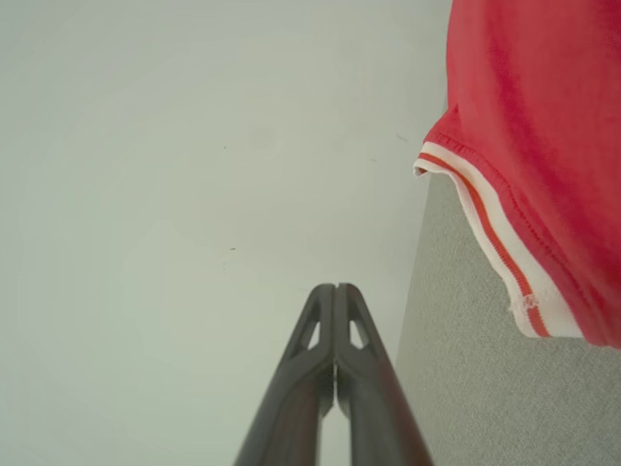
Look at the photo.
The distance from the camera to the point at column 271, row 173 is 58 cm.
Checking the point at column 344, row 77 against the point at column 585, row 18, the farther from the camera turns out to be the point at column 344, row 77.
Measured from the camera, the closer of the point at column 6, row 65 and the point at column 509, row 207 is the point at column 509, row 207.
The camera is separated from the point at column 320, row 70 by 51 cm.
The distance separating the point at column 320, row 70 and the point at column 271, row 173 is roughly 15 cm.
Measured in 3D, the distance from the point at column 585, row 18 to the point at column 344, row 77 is 45 cm.
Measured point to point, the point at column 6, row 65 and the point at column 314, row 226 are 42 cm apart.
